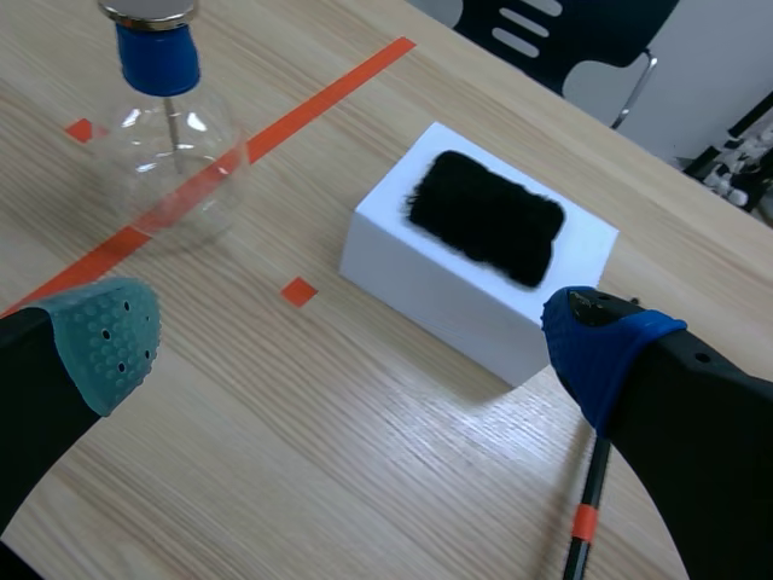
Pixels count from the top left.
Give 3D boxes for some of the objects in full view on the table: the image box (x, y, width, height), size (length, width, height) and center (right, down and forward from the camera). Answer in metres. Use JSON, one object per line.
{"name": "clear glass jar", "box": [93, 82, 155, 162], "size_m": [0.087, 0.047, 0.103], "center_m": [-0.137, -0.073, 0.306]}
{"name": "white box", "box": [341, 123, 277, 264], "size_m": [0.152, 0.113, 0.085], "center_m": [0.062, -0.025, 0.340]}

